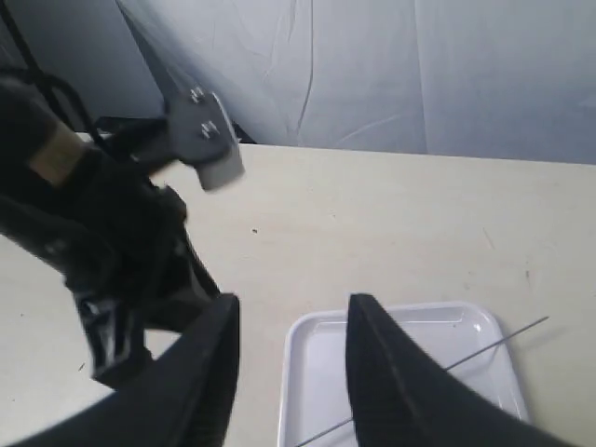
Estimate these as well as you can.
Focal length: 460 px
- Could you work out how far sideways the hand needs to shift to line up with the tray at pixel (450, 331)? Give it in cm. Leave out the unit. Positive means left.
= -14.6
- In the tool frame, what's the up-or-down component of the offset to the tray at pixel (450, 331) from the tool axis? Give it in cm. Leave out the unit. Use signs: + is up.
= -18.8
- What's the distance to the tray at pixel (450, 331) from the camera position? Give it in cm. Leave out the unit.
= 42.9
